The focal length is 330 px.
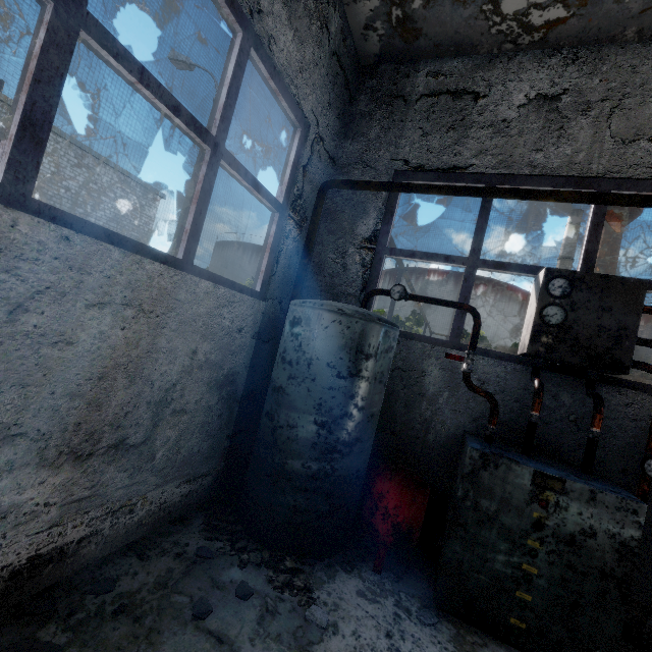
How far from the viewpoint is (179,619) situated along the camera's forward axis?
246 centimetres

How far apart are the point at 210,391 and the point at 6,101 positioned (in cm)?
2595

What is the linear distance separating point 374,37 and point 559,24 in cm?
242

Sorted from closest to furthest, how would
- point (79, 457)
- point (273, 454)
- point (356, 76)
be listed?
point (79, 457), point (273, 454), point (356, 76)

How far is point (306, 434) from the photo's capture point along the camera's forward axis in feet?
11.3

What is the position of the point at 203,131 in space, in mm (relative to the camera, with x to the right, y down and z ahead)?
(-1100, -1739, 2922)

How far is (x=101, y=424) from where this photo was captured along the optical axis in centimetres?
258

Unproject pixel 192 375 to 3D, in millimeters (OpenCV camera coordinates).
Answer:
(-1391, 513, 3385)

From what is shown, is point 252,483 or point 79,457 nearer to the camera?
point 79,457

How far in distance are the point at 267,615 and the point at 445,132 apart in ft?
19.9

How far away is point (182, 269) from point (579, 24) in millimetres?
5652

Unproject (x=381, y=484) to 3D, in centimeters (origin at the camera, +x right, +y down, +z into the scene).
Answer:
(62, 178, 367)

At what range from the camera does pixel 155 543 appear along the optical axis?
10.4 feet

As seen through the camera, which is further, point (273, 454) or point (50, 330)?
point (273, 454)

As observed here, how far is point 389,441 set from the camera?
14.9 feet

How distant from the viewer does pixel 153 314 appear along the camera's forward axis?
2.80 metres

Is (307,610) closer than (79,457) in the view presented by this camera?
No

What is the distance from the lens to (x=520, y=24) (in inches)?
167

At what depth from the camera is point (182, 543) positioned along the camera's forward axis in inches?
128

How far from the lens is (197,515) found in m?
3.74

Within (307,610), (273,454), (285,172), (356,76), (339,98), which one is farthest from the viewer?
(356,76)

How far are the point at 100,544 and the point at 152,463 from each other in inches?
27.8

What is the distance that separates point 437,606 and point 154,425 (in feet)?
10.8
